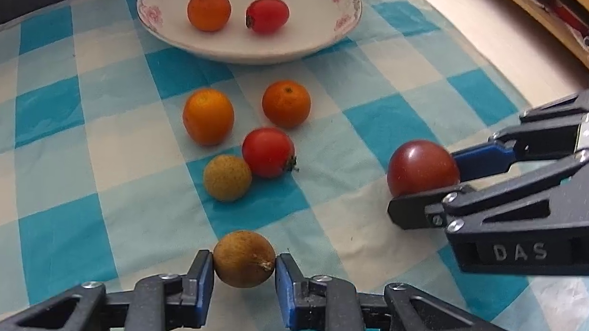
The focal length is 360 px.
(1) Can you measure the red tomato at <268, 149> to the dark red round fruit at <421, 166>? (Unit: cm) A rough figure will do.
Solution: 8 centimeters
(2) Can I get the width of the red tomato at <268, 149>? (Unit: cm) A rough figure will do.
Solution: 3 centimeters
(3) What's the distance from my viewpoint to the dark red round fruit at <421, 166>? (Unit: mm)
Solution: 167 millimeters
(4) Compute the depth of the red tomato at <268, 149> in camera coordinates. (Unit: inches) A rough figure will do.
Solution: 8 inches
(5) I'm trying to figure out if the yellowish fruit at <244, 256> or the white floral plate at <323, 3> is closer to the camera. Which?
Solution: The yellowish fruit
